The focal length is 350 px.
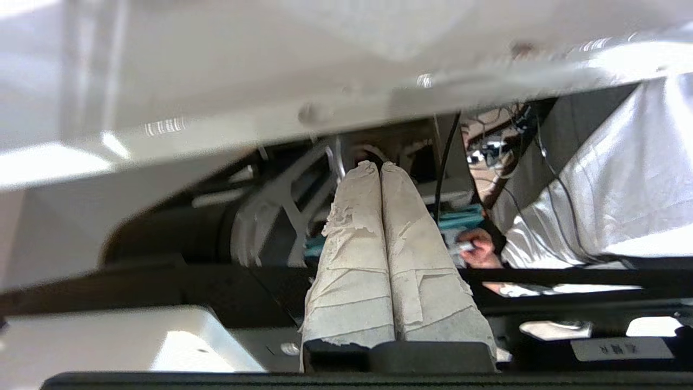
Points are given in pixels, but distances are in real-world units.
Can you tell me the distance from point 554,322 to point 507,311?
0.080ft

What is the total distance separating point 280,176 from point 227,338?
0.651ft

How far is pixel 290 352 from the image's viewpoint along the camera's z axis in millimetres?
222

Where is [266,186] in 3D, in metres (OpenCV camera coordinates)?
(-0.085, -0.009, 0.366)

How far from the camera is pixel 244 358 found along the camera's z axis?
0.818 feet

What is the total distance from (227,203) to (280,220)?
0.064m

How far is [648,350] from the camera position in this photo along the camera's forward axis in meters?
0.163

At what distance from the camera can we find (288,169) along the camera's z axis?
0.416m

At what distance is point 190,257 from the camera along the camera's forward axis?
0.970 feet

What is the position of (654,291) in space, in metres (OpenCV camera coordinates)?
(0.145, 0.046, 0.162)

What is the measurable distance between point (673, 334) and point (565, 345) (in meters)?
0.046

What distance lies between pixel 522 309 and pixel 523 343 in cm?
3.1

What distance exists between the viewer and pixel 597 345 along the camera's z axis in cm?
17.0

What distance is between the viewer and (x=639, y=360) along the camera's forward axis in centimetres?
16.2

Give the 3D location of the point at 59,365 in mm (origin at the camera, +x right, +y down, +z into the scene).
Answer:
(-191, 114, 228)

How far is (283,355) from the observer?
0.740 ft

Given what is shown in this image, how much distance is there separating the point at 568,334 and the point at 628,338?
0.084ft

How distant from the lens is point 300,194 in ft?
1.441
